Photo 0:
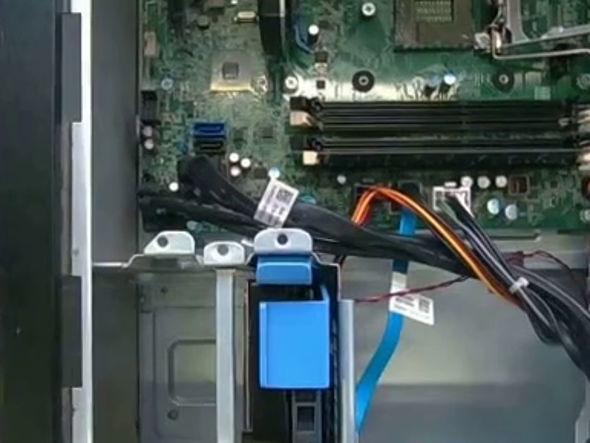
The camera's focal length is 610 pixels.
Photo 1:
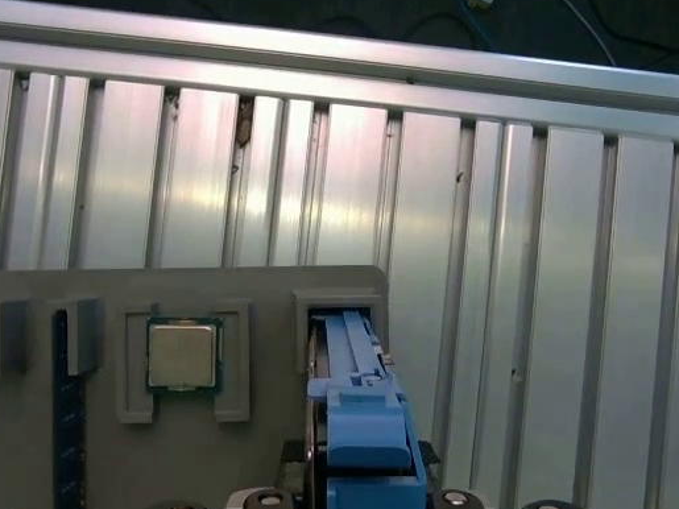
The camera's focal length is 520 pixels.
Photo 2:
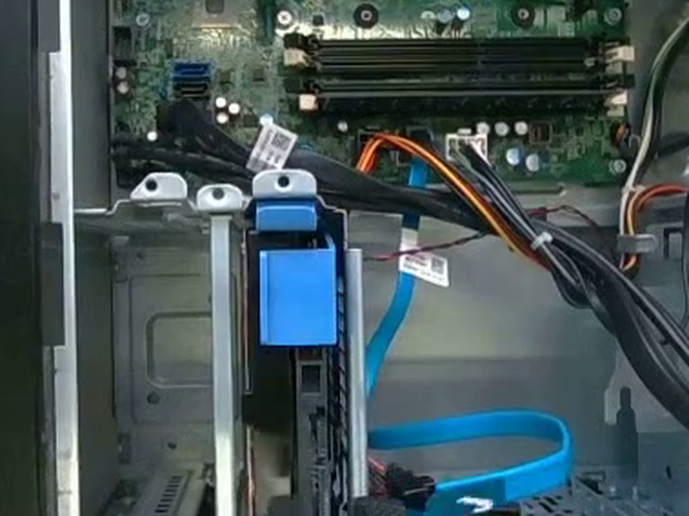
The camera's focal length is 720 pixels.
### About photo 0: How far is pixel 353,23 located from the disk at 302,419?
22.8 centimetres

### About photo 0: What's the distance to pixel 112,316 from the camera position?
27.7 centimetres

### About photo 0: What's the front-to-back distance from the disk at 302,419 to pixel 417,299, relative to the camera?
9.7 centimetres

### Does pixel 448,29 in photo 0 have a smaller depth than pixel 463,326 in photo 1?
nope

